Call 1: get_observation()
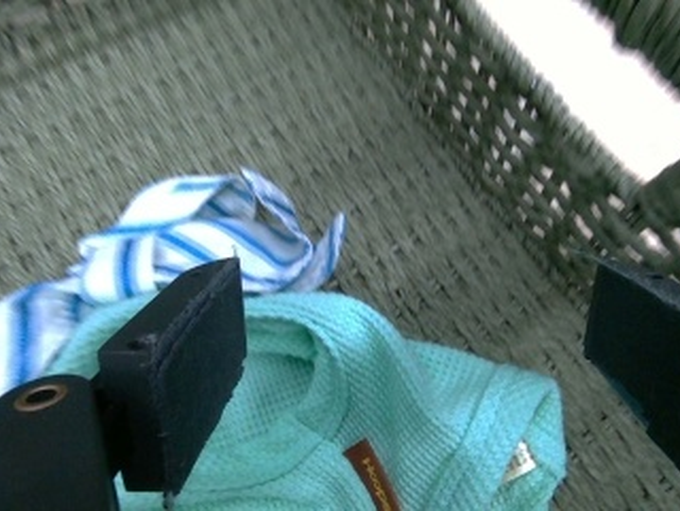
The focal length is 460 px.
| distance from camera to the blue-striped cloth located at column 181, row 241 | 174mm |
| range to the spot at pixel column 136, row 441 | 69mm |
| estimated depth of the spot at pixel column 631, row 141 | 206mm |
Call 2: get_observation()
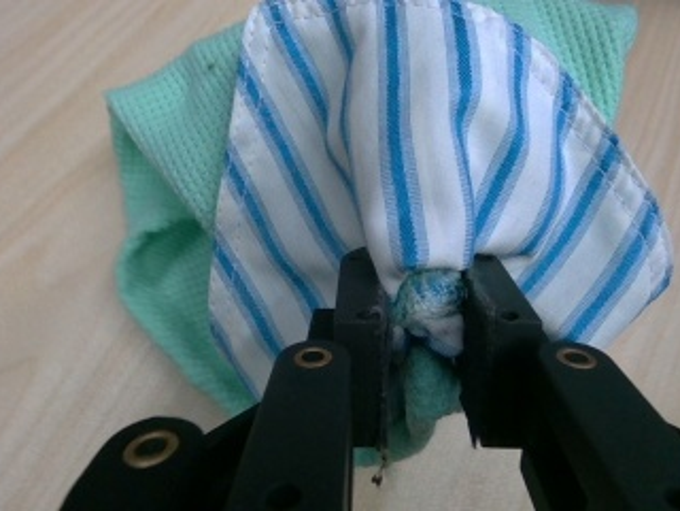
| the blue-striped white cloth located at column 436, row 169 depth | 89mm |
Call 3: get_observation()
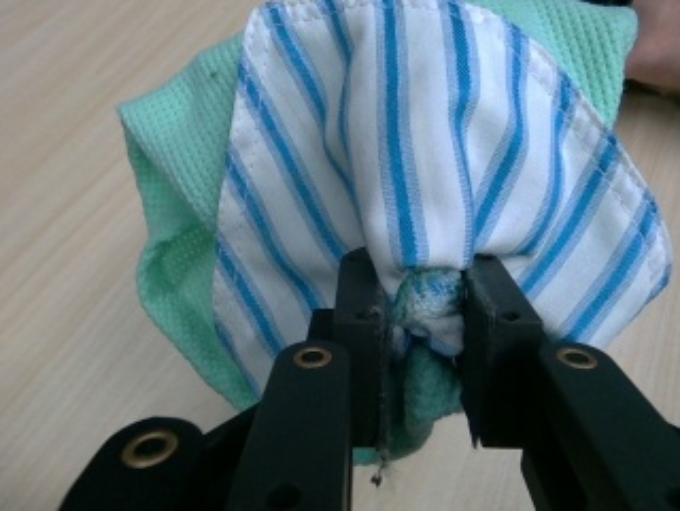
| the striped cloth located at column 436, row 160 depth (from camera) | 89mm |
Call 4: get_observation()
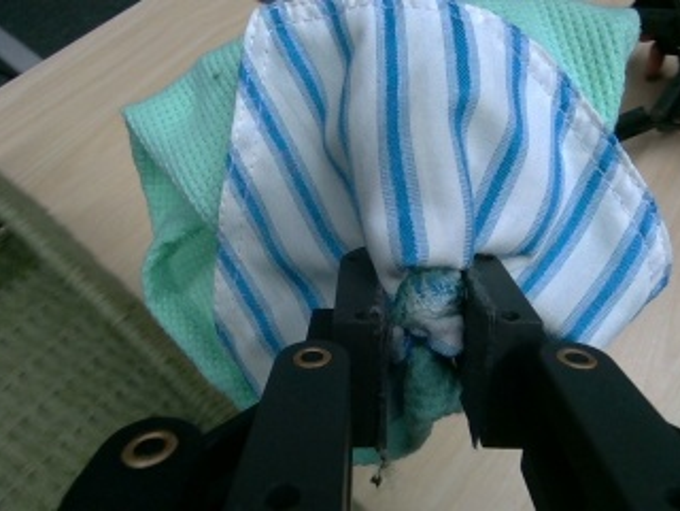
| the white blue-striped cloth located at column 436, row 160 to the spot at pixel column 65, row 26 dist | 1701mm |
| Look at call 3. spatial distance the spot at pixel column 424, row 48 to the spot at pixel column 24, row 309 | 251mm |
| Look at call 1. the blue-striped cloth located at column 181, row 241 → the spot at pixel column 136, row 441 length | 114mm |
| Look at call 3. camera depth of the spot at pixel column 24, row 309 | 252mm |
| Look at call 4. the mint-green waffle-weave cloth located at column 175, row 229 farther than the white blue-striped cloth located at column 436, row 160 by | 51mm |
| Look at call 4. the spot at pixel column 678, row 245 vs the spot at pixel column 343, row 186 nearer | the spot at pixel column 343, row 186 |
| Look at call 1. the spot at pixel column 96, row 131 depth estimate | 212mm |
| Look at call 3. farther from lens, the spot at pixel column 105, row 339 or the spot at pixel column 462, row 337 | the spot at pixel column 105, row 339 |
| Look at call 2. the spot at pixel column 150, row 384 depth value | 146mm |
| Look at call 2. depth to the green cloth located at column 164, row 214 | 143mm |
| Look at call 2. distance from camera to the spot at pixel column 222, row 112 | 123mm |
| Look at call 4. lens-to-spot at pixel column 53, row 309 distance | 305mm |
